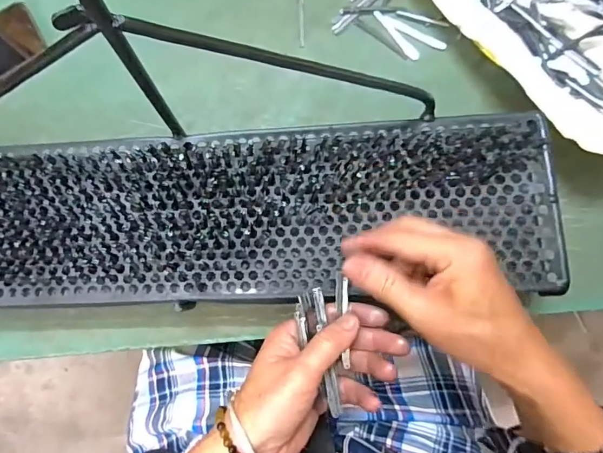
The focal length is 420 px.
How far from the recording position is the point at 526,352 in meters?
0.264

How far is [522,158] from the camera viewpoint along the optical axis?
36.2 cm

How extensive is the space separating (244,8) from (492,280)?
0.359 metres

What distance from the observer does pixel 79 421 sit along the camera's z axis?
38.40 inches

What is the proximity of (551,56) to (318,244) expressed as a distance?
29.6 cm

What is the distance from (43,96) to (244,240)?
305mm

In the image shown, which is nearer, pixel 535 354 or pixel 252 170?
pixel 535 354

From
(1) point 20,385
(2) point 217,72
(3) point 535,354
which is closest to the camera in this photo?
(3) point 535,354

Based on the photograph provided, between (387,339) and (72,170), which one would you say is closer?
(387,339)

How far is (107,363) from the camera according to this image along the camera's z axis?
101.1 cm

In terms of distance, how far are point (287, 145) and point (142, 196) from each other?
0.433ft

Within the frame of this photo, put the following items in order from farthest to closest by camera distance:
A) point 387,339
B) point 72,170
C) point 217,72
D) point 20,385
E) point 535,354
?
point 20,385, point 217,72, point 72,170, point 387,339, point 535,354

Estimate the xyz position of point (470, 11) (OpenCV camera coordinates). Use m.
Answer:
(0.156, -0.203, 0.424)

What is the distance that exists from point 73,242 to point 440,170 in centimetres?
31.2

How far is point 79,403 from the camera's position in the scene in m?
0.979

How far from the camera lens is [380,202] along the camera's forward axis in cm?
36.1

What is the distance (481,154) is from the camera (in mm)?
362

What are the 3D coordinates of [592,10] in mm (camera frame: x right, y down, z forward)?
(268, -202, 434)

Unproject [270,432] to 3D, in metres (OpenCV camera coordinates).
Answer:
(-0.021, 0.132, 0.272)

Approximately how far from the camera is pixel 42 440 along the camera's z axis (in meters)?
0.945

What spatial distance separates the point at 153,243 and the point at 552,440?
305mm

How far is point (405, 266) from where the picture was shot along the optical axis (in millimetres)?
325

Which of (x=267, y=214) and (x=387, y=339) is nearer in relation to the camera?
(x=387, y=339)
